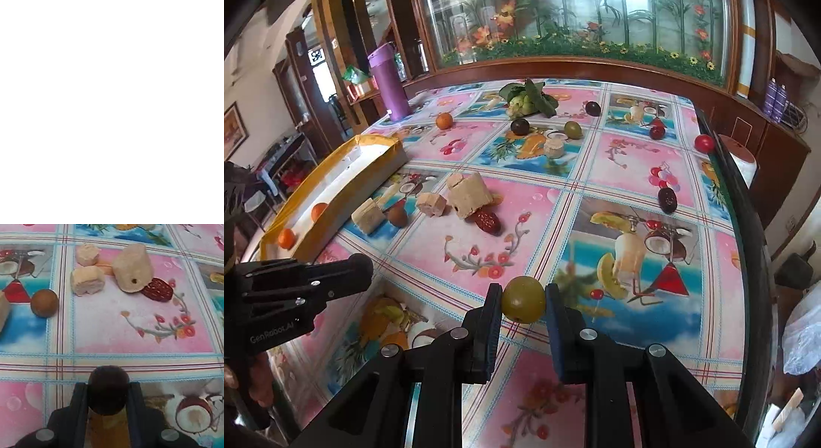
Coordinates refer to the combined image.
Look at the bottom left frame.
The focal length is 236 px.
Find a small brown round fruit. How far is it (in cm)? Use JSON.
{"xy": [44, 303], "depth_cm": 16.9}
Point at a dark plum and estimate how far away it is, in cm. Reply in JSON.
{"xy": [109, 389], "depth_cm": 10.9}
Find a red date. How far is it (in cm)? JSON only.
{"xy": [157, 291], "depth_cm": 20.5}
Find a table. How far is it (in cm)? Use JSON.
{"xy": [148, 333], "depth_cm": 19.4}
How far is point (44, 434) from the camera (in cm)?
7.3
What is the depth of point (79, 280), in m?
0.18
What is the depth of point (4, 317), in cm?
16.2
